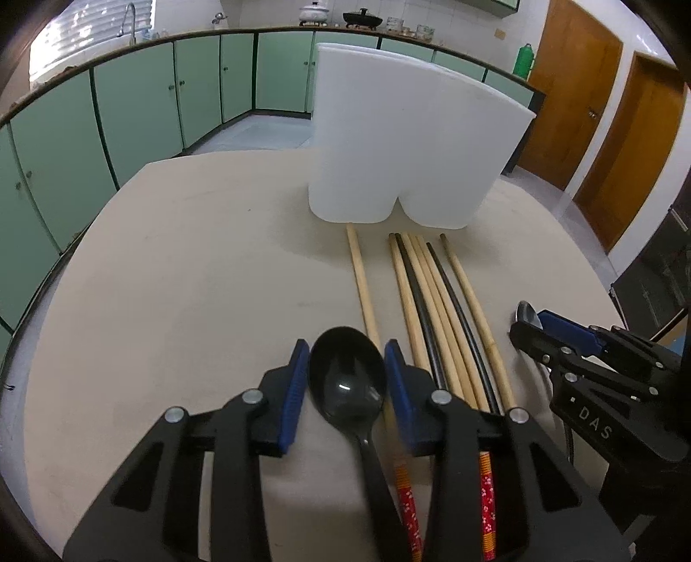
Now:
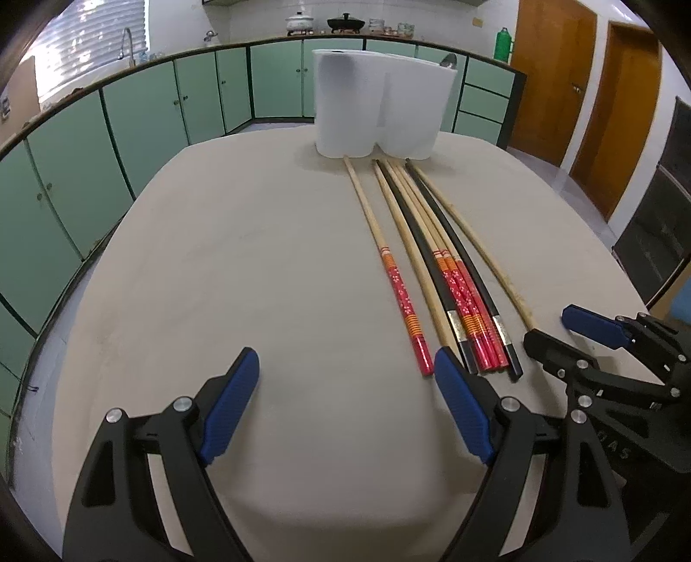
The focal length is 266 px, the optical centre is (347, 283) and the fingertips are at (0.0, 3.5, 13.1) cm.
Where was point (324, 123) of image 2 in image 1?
[325, 163]
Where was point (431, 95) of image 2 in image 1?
[494, 140]
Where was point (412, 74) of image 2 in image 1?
[469, 101]
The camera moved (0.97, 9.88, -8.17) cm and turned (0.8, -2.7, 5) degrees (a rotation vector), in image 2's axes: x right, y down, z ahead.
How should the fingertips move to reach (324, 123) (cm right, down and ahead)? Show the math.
In image 1: (325, 163)
Lens distortion: too large to triangulate
Estimated depth ≈ 24.0 cm
Right of the camera ≈ -2.4 cm
Down from the camera ≈ -16.6 cm
Offset = (right, down, depth) − fingertips = (-2.4, -16.6, 24.0) − (0.0, 3.5, 13.1) = (-2.4, -20.1, 10.9) cm
Between the fingers? no
